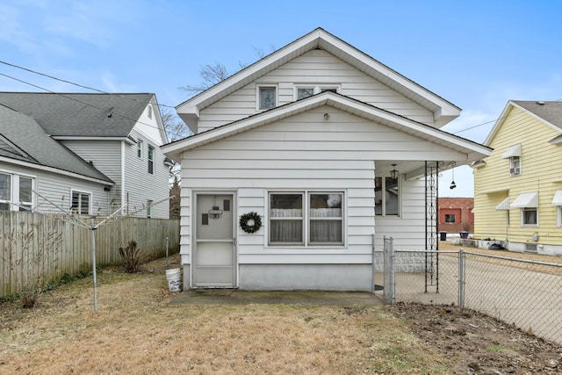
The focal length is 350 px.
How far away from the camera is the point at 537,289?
7.81 m

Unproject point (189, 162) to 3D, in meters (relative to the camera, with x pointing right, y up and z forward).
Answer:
(-1.95, 0.52, 7.34)

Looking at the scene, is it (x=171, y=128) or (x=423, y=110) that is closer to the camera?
(x=423, y=110)

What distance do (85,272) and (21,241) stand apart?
3.02 meters

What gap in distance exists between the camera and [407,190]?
10.1 m

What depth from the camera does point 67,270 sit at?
891 centimetres

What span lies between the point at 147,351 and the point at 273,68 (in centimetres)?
769

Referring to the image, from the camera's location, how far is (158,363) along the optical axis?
3.88 metres

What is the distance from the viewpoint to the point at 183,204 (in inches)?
288

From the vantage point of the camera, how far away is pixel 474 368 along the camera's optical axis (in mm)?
3773

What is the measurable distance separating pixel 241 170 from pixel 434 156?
4.14 m

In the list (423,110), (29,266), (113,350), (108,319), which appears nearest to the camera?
(113,350)

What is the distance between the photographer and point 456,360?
3969 millimetres

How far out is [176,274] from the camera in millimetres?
7535

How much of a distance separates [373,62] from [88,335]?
28.5 ft

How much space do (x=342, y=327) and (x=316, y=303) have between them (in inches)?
53.7

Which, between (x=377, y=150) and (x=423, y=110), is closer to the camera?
(x=377, y=150)

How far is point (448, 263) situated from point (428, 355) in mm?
8664

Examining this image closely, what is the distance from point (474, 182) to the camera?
2153cm

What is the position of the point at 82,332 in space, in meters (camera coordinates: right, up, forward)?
(-2.85, -2.07, 4.95)

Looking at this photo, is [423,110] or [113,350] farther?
[423,110]

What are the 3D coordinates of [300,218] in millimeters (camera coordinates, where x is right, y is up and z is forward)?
(427, -664, 7473)

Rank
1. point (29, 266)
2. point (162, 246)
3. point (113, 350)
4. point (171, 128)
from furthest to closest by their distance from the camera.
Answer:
point (171, 128) → point (162, 246) → point (29, 266) → point (113, 350)
